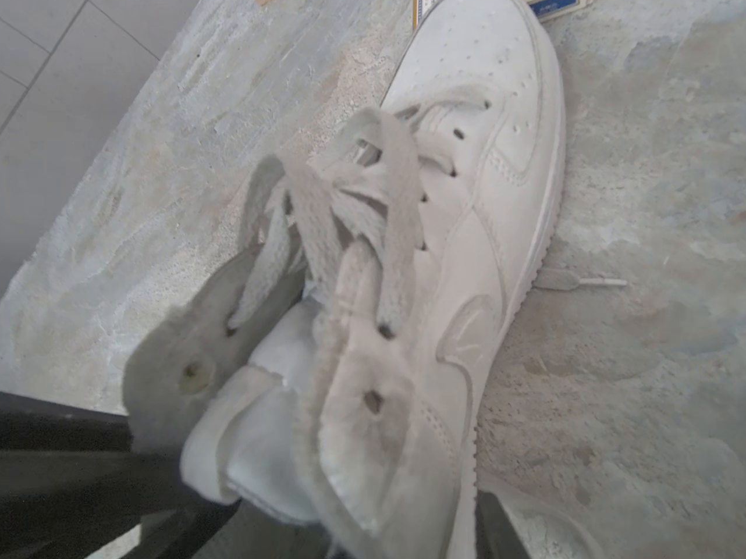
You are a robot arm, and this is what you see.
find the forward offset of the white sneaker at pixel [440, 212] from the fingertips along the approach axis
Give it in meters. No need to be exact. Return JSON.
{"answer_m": 0.05}
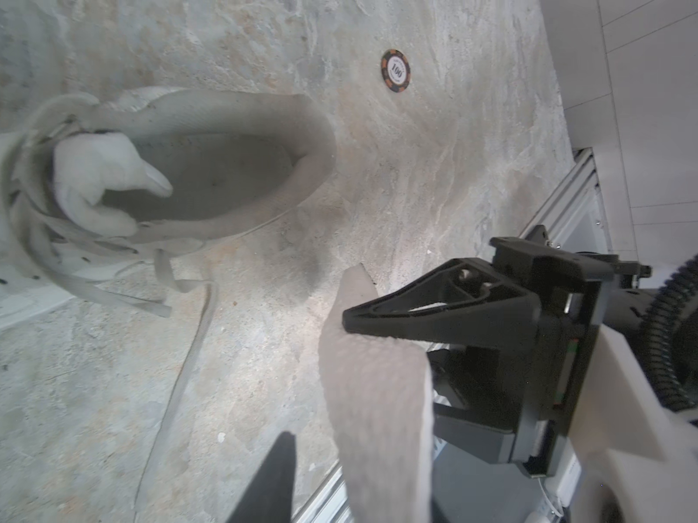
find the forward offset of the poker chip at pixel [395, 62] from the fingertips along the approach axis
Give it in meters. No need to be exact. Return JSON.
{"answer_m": 0.33}
